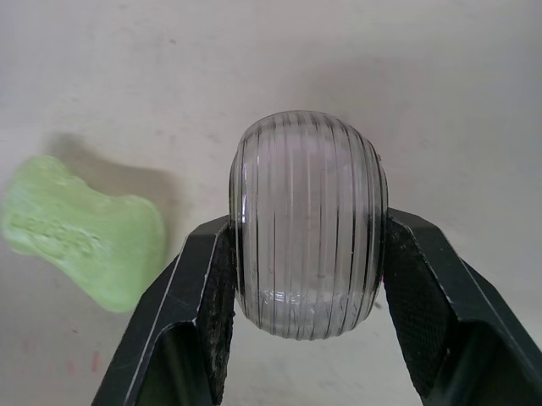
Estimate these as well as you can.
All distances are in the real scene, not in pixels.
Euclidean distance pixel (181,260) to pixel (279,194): 0.029 metres.
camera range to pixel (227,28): 0.136 metres.
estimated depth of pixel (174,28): 0.146 metres.
